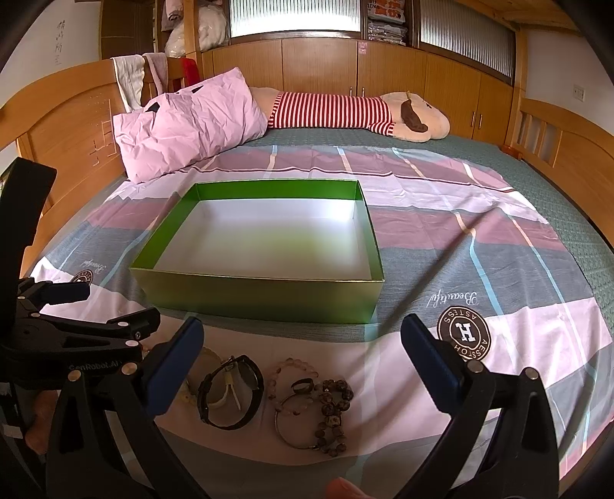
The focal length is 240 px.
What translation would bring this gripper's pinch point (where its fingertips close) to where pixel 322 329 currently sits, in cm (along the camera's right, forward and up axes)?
(2.0, 11.7, -4.9)

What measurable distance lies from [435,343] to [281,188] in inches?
12.99

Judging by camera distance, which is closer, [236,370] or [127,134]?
[236,370]

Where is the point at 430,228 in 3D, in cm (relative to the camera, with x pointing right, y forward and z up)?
(22.6, 37.4, 3.8)

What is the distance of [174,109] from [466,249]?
2.701 ft

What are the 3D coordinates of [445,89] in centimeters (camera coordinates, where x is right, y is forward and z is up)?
(79.3, 90.5, 89.2)

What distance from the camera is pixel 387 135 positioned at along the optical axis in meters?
0.852

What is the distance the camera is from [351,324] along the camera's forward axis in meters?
0.249

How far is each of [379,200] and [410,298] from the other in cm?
24.1

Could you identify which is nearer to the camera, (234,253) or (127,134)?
(234,253)

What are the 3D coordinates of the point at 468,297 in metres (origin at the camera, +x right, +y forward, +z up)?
(0.227, 0.261, -0.065)

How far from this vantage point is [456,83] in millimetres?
865

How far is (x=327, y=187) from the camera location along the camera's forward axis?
36.2 centimetres

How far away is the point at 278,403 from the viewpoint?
7.26 inches

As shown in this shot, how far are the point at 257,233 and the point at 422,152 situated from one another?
0.599 metres

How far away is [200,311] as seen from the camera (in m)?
0.258

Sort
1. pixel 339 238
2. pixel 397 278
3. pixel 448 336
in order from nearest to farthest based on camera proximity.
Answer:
1. pixel 448 336
2. pixel 397 278
3. pixel 339 238

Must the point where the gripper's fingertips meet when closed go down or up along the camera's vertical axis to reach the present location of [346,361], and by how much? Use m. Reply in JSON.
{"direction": "down", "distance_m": 0.075}

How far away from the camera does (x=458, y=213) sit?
41.0cm

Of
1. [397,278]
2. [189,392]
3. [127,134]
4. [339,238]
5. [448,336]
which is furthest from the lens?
[127,134]

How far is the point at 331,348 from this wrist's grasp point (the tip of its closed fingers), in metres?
0.122

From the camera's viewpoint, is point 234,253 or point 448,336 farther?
point 234,253

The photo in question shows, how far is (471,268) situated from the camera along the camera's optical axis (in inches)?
11.86

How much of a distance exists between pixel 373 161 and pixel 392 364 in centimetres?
55.5

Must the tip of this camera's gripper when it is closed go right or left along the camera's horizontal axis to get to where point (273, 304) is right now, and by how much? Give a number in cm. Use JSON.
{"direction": "left", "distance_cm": 3.0}

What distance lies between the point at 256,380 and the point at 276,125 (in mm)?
981

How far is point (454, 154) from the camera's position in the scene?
29.44 inches
